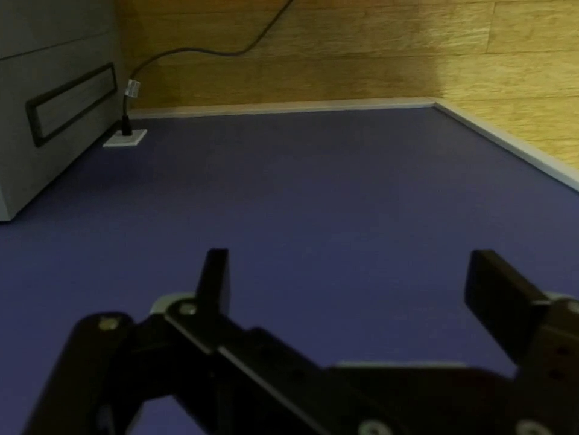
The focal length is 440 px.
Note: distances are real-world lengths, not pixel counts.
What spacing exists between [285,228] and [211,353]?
56.4 cm

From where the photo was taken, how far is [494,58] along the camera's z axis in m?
1.427

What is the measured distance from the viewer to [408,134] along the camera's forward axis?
111.9 cm

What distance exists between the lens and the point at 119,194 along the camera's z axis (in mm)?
783

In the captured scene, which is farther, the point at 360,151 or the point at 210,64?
the point at 210,64

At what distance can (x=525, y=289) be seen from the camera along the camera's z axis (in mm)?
131

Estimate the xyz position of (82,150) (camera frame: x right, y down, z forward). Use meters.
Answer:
(-0.459, -0.148, 0.958)

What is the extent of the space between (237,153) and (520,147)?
0.587 m

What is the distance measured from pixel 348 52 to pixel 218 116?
1.464ft

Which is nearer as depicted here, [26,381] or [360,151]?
[26,381]

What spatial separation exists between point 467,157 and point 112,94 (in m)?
0.919

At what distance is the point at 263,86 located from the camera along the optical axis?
139.9 cm

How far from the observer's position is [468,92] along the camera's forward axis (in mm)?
1467

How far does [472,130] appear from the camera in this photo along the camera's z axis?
114.9 centimetres

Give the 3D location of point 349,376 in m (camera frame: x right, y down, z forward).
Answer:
(0.013, 0.034, 0.095)

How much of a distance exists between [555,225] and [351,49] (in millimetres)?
917

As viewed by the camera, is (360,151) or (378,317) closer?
(378,317)

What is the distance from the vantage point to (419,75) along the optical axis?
1429 mm

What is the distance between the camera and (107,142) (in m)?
1.074

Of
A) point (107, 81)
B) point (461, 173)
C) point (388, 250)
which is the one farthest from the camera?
point (107, 81)

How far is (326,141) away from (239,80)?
1.527 ft

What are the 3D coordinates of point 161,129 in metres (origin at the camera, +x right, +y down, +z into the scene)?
(-0.353, -0.242, 1.205)

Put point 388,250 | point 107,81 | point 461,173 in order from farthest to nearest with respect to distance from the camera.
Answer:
point 107,81
point 461,173
point 388,250
